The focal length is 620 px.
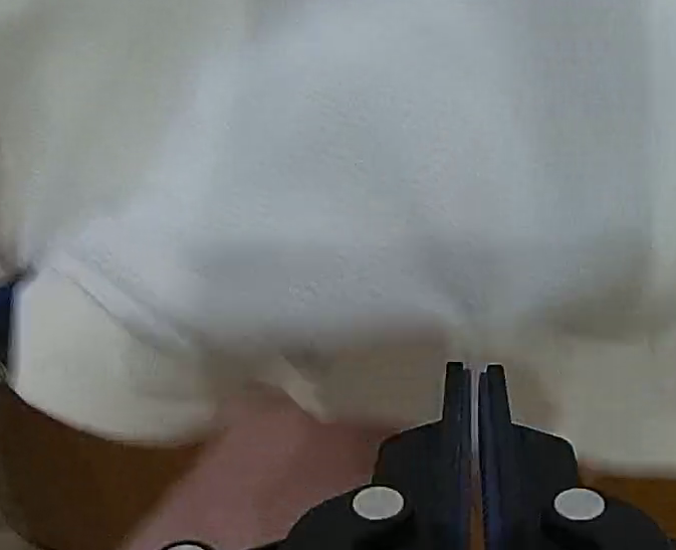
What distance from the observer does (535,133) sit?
5.21 inches

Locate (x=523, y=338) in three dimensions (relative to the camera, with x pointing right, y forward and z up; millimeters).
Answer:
(49, 158, -17)

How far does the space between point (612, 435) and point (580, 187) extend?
8.4cm

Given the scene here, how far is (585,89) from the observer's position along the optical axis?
0.13 meters

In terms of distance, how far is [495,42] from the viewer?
13.1cm

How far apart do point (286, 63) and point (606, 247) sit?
3.68 inches

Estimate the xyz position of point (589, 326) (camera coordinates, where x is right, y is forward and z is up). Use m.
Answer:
(0.064, 0.149, -0.014)

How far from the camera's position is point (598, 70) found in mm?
123

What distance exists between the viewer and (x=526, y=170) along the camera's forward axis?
13.5 centimetres

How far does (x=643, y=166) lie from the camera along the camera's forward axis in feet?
0.41

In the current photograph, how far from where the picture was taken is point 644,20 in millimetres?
115

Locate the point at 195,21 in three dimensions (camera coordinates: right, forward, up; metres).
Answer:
(-0.045, 0.170, 0.073)

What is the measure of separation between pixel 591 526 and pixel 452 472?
2.5 cm

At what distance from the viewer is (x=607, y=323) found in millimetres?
146

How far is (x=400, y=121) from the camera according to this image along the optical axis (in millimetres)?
143
